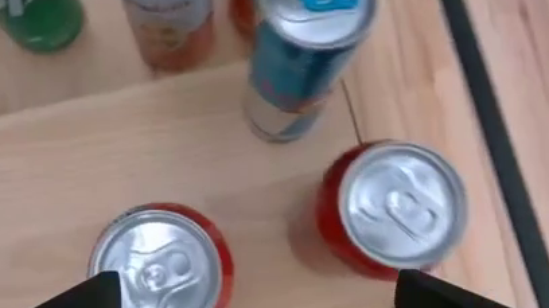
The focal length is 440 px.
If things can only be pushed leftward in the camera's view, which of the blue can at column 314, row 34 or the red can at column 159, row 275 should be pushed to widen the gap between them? the red can
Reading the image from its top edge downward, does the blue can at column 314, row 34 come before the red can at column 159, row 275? yes
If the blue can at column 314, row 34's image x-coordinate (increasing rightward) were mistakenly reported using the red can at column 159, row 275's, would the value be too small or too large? too small
